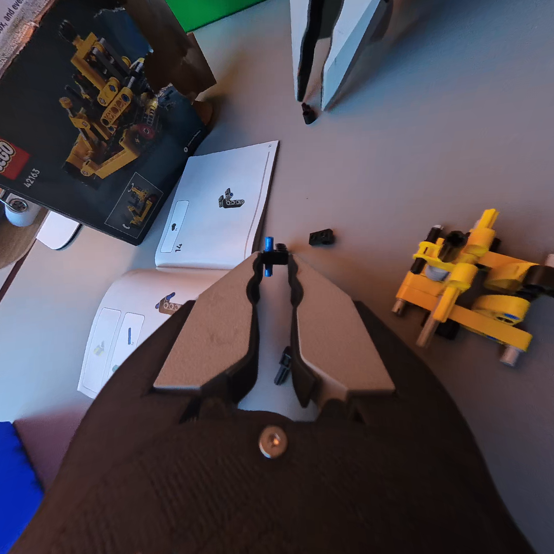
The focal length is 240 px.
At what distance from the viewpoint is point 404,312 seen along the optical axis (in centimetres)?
13.2

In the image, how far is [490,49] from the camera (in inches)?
6.19

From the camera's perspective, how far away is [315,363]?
70 millimetres

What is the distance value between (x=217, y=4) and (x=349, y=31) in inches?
10.08

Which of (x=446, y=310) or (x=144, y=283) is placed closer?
(x=446, y=310)

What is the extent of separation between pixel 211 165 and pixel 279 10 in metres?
0.204

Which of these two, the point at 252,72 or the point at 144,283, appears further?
the point at 252,72

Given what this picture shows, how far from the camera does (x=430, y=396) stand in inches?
2.45

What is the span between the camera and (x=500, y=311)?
9.9cm

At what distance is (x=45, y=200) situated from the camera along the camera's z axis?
0.165 m

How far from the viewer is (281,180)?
0.193 metres

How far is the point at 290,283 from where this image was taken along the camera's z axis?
5.25 inches

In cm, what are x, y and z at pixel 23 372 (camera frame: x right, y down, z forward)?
(-26.6, 10.0, 24.5)

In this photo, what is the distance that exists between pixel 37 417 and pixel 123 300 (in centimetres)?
16.7

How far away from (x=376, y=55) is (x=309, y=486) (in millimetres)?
275

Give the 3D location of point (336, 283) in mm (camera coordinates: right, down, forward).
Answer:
(38, 4, 151)

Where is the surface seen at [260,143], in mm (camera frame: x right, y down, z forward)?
(-15, -122, 214)

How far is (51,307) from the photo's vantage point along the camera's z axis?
26.2cm

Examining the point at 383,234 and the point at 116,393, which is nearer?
the point at 116,393

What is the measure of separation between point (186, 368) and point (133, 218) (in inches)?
8.00

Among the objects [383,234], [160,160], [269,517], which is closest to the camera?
[269,517]

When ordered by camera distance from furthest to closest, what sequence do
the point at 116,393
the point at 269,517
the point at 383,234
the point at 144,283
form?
the point at 144,283, the point at 383,234, the point at 116,393, the point at 269,517

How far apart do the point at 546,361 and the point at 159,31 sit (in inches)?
12.93
